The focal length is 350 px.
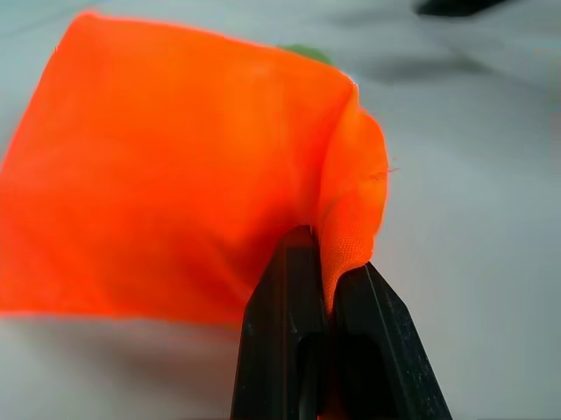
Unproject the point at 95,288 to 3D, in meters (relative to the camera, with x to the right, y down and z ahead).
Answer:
(-0.059, 0.025, 0.109)

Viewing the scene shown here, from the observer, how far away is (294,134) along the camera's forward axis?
11.0 cm

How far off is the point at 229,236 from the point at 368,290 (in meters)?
0.049

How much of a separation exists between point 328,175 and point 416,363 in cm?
4.6

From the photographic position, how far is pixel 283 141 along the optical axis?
11.1 cm

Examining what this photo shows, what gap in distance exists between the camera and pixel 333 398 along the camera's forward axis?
0.065 meters

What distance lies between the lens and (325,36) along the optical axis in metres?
0.257

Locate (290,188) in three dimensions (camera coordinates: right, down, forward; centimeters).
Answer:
(0.3, -0.7, 10.5)

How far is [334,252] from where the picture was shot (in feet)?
0.230

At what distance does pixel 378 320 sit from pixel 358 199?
2.7 cm

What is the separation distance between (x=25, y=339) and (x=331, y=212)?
0.107m

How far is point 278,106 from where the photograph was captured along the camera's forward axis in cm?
11.4

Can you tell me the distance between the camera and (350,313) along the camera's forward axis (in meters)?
0.062

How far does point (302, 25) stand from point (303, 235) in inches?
9.55

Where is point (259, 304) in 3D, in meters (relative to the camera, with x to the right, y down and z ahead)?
(-0.004, 0.017, 0.064)

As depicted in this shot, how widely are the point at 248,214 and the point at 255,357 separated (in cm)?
5.3

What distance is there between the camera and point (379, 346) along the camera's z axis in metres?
0.058

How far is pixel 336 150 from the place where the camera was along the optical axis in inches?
3.58
